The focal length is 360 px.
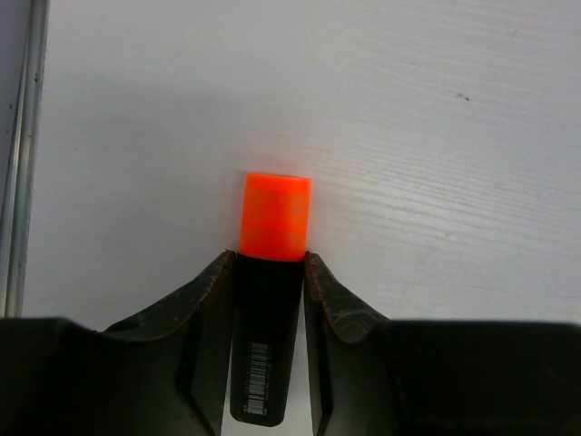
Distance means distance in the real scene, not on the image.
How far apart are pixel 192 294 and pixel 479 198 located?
4.75 inches

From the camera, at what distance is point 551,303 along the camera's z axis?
0.152m

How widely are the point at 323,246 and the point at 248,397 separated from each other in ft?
0.224

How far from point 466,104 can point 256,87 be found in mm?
84

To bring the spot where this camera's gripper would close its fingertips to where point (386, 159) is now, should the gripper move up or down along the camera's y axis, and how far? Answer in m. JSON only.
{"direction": "up", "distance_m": 0.042}

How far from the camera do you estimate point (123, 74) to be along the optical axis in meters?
0.139

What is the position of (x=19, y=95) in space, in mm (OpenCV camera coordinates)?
(-106, -51, 142)

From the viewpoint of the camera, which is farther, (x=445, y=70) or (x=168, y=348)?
(x=445, y=70)

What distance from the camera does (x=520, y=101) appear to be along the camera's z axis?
0.465 ft

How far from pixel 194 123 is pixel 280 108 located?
3.5cm

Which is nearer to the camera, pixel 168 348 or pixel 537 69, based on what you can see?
pixel 168 348

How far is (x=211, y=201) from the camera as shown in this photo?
0.479 ft

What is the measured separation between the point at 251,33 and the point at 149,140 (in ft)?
0.191

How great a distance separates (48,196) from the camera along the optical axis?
0.145 metres

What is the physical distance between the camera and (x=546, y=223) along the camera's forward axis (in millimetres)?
148

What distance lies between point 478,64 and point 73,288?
0.622 ft

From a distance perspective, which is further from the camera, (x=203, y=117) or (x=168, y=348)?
(x=203, y=117)

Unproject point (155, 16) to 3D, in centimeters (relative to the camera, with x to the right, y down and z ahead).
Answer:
(-5.0, -7.9, 13.7)

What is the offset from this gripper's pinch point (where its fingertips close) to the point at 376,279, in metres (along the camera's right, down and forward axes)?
(0.044, 0.008, 0.001)

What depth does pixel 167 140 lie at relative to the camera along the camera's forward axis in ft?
0.468

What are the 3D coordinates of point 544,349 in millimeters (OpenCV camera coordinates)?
(24, 12, 32)

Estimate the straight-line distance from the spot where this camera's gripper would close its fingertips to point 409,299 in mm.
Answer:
62

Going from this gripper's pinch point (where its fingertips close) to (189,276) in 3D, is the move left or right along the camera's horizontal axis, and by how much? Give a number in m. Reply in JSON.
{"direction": "left", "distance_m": 0.034}

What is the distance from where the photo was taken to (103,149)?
0.143 meters

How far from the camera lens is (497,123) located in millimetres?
143
